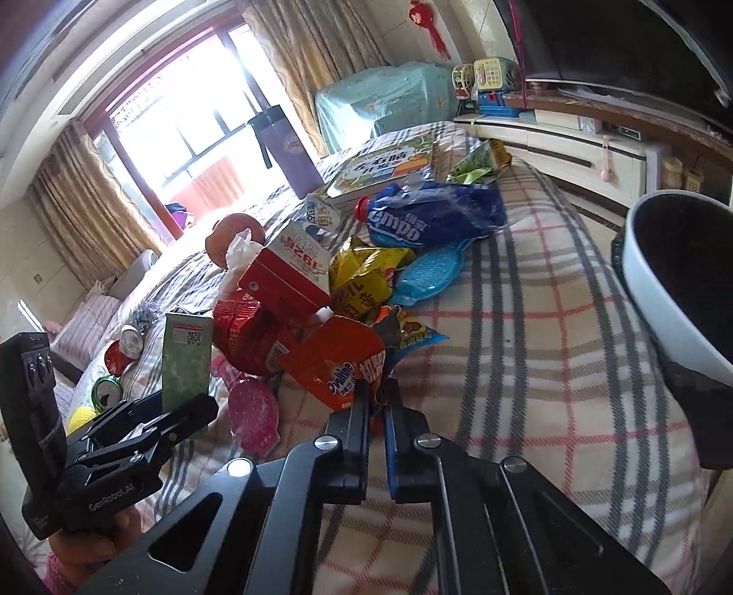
Between point (248, 117) and point (396, 334), which is at greater depth?
A. point (396, 334) B. point (248, 117)
B.
Between point (247, 106) and point (342, 480), which is at greater depth?
A. point (342, 480) B. point (247, 106)
B.
Between point (373, 350) and point (335, 239), which is at greater depth?
A. point (373, 350) B. point (335, 239)
B.
Tell me the distance from the viewpoint to point (341, 370).
A. 130 mm B. 182 mm
A.
What's the straight distance from point (335, 239) over to point (341, 370)?
A. 215 mm B. 323 mm C. 143 mm
A.
